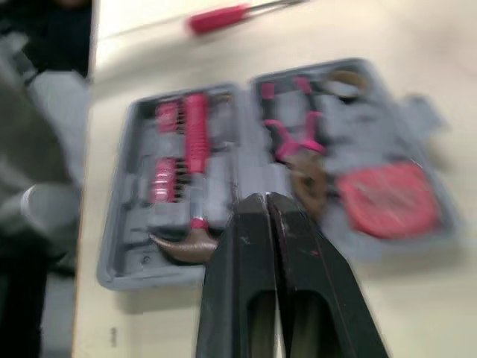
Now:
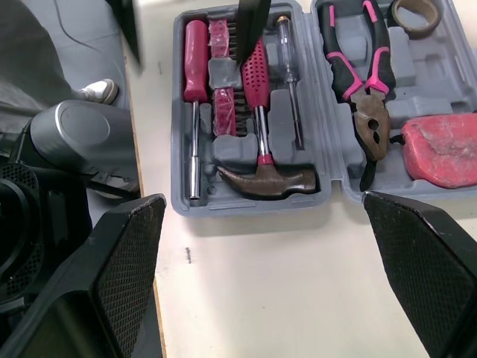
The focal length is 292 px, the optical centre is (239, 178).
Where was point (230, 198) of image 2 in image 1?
[161, 266]
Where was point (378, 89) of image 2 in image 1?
[311, 148]
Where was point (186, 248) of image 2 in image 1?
[112, 328]
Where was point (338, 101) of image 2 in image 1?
[275, 163]
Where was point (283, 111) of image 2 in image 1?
[221, 176]
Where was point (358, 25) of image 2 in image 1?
[295, 97]
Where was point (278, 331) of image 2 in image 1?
out of view
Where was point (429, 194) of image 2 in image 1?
[372, 250]
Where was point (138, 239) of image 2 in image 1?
on the gripper
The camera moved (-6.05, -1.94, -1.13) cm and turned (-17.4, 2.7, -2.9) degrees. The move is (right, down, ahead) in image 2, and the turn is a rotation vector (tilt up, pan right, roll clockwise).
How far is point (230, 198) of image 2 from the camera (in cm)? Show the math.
In image 1: (161, 266)
Lens distortion: small
Corrected for the turn = (161, 266) rotated by (17.4, -2.7, 2.9) degrees = (147, 171)
Parallax in x = 147 - 230 = -83 px
Pixels from centre = 147 - 239 = -92 px
Depth = (focal length · move right - pixels from centre · move ahead) / parallax = (292 · (-6.05) - (-92) · (-1.13)) / (-83) = (-1766.6 - 103.96) / (-83) = -1870.56 / (-83) = 22.5 cm
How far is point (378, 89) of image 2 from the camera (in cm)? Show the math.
In image 1: (311, 148)
Lens distortion: small
Corrected for the turn = (311, 148) rotated by (17.4, -2.7, 2.9) degrees = (305, 57)
Parallax in x = 305 - 378 = -73 px
Pixels from centre = 305 - 239 = 66 px
Depth = (focal length · move right - pixels from centre · move ahead) / parallax = (292 · (-6.05) - 66 · (-1.13)) / (-73) = (-1766.6 - (-74.58)) / (-73) = -1692.02 / (-73) = 23.2 cm
